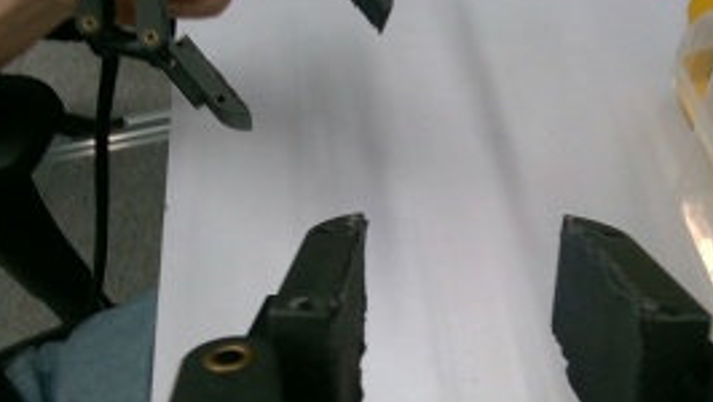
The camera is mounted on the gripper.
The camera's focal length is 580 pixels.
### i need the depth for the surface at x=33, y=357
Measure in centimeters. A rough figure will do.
~45 cm.

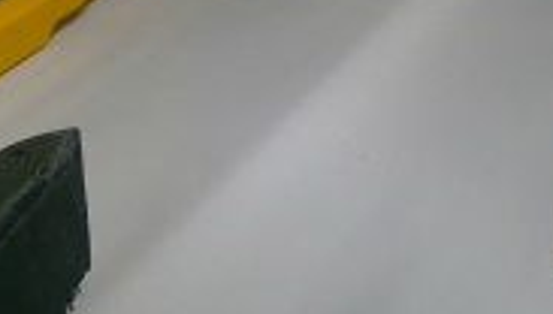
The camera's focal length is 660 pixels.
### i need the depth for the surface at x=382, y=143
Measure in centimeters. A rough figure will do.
~28 cm.

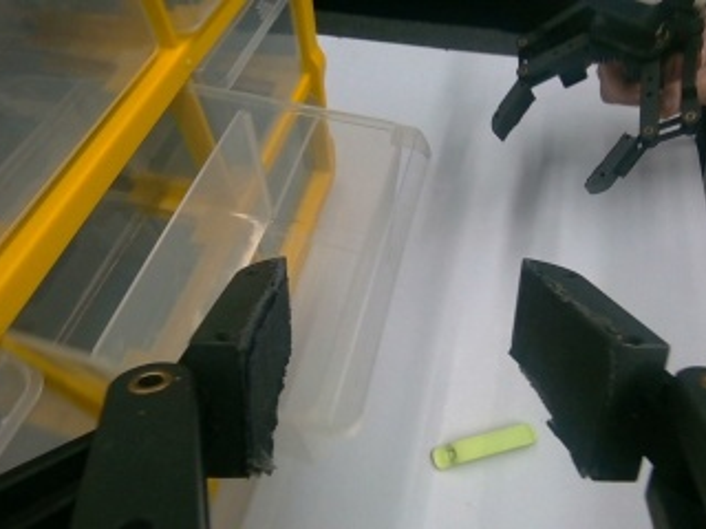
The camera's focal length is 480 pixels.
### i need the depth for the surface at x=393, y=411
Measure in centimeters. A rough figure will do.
~32 cm.

